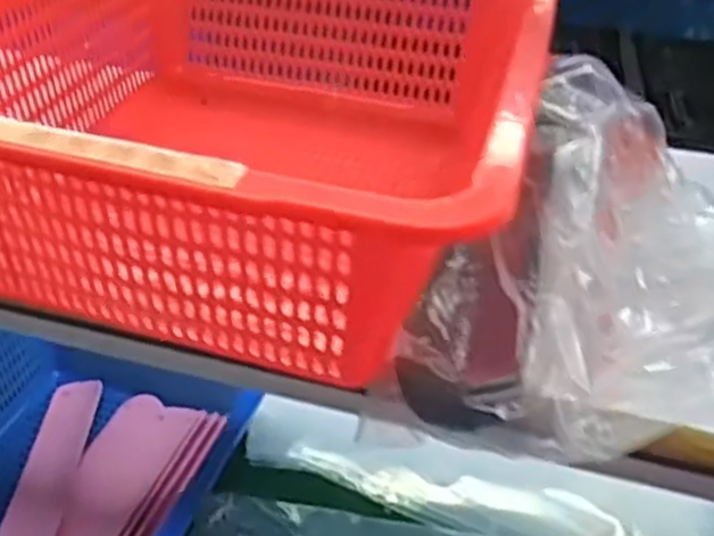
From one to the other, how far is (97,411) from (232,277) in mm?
570

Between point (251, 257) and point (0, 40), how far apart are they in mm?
263

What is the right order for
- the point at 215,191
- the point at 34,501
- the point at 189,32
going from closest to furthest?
the point at 215,191
the point at 189,32
the point at 34,501

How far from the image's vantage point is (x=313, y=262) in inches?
13.25

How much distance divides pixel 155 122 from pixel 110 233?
28.7 centimetres

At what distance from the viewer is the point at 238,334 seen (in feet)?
1.25

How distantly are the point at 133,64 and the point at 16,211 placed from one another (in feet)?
1.04

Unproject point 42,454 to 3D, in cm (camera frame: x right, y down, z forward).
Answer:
(-30.6, 18.1, 79.9)

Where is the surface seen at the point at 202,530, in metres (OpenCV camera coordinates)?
(-0.143, 0.240, 0.777)

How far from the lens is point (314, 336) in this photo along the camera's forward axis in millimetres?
367

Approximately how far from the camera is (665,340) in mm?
425

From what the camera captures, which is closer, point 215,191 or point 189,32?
point 215,191

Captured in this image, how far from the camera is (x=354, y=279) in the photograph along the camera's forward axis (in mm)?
337

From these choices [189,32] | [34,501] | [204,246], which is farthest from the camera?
[34,501]

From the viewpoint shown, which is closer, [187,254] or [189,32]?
[187,254]

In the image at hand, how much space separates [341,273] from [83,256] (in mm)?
119

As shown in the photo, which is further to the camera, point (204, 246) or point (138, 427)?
point (138, 427)

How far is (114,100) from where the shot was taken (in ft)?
2.02

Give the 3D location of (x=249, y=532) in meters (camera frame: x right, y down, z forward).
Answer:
(-0.100, 0.240, 0.779)

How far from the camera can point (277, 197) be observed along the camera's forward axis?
0.30 metres

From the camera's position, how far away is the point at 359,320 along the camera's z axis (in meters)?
0.35

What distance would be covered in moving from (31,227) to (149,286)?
5.9 centimetres

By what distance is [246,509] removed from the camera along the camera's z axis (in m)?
0.80
